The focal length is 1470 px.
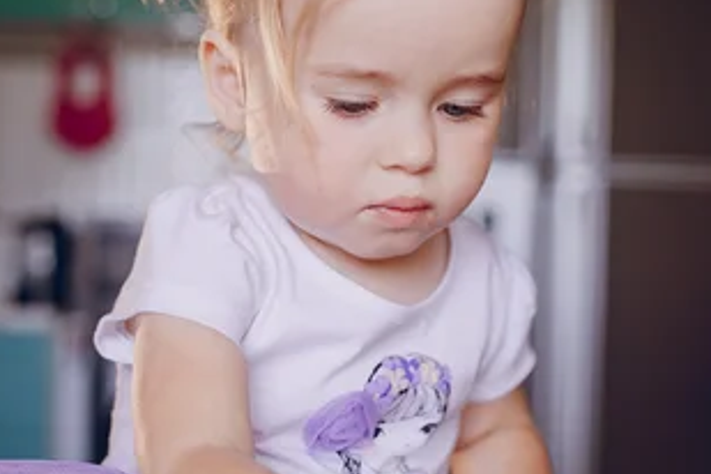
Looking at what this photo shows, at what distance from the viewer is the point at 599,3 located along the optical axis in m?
3.44

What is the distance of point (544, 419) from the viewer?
3.50 m

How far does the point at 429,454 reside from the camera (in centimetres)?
97

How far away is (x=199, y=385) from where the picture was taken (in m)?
0.80

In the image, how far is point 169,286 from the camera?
2.78ft

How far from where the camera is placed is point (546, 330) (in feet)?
11.5

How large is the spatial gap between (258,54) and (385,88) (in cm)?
10

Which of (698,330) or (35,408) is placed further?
(698,330)

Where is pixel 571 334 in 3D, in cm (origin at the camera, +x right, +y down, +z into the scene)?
(51, 23, 349)

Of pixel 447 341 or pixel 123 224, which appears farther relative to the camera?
pixel 123 224

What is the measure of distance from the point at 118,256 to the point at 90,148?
0.60 meters

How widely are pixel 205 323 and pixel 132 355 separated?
3.2 inches

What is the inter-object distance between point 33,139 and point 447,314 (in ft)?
9.43

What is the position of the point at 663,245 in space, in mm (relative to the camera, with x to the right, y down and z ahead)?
(742, 20, 3548)

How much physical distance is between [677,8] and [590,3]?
0.23 meters

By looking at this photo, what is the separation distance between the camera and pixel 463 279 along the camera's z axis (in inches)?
40.5

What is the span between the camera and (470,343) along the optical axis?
3.30ft

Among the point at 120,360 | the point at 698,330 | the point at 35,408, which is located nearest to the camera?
the point at 120,360

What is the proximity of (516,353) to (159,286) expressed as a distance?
31 centimetres

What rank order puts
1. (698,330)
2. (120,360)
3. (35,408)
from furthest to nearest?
(698,330) → (35,408) → (120,360)

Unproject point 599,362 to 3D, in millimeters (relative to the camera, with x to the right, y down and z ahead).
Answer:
(580, 298, 3500)

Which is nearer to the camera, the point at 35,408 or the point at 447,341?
the point at 447,341

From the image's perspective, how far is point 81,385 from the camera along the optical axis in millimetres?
3067
